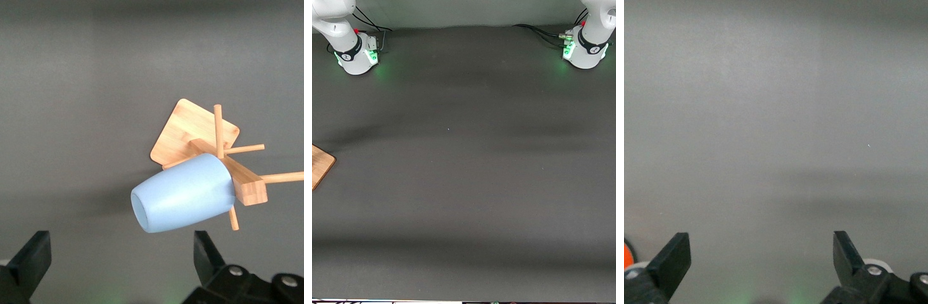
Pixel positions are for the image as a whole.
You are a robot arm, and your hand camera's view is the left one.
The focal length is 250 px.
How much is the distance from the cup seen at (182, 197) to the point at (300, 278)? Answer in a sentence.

That's roughly 17.1 cm.

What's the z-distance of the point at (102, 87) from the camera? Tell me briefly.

Somewhere near 56.8 cm.

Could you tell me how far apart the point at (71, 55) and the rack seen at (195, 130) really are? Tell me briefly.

33.7 cm or so.

